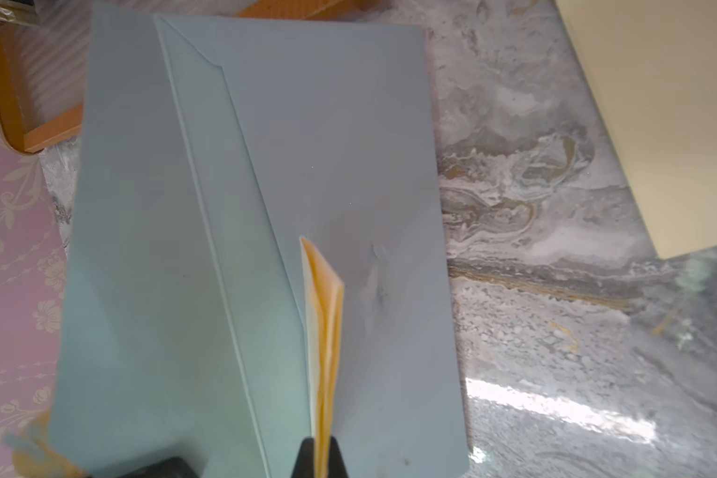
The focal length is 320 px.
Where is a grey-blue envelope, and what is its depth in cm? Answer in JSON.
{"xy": [253, 219], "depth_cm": 11.1}
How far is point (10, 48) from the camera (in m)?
0.371
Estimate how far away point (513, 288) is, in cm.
15.5
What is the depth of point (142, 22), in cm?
9.2
